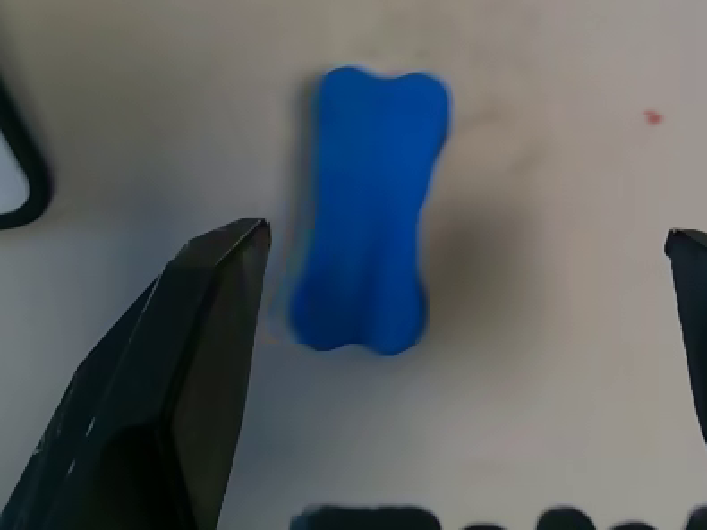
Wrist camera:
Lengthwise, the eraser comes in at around 0.063 metres.
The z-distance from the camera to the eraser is 0.164 metres.
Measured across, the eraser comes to 0.032 metres.
